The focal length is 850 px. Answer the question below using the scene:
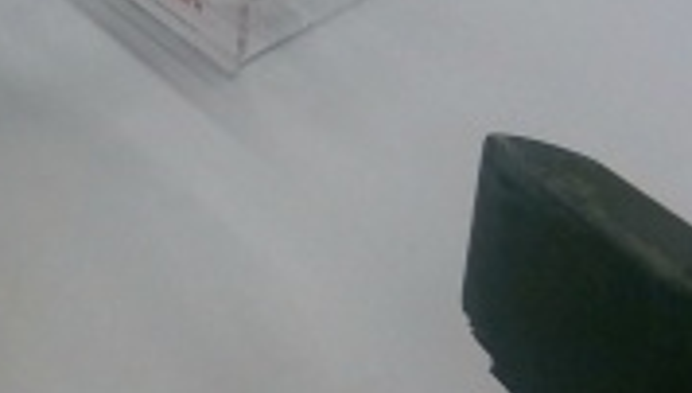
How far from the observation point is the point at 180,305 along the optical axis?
227 mm

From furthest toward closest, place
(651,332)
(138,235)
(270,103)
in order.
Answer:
(270,103) > (138,235) > (651,332)

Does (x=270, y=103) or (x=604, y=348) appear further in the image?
(x=270, y=103)

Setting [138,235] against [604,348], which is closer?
[604,348]

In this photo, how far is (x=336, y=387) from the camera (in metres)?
0.218

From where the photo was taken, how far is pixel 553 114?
0.991ft

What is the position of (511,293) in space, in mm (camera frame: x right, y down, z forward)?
(18, 11, 100)

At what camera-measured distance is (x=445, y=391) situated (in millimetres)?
223

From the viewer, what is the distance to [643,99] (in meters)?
0.314

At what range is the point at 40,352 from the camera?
8.27 inches

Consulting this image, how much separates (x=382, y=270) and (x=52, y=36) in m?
0.151

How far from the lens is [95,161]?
0.259 meters

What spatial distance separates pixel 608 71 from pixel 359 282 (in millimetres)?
135

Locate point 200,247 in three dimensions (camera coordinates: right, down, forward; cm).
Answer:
(-4.3, 1.5, 24.2)

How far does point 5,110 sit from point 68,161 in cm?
3.4

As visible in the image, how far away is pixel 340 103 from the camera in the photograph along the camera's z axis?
0.959 ft

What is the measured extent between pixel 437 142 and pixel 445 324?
0.234 feet

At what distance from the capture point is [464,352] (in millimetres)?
232

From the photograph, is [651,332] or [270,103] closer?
[651,332]

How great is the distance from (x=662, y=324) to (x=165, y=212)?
18.7cm

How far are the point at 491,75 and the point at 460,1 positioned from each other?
4.4 centimetres

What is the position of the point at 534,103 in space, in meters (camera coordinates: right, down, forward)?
(0.061, -0.031, 0.305)

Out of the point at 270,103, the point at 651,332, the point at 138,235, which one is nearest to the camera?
the point at 651,332
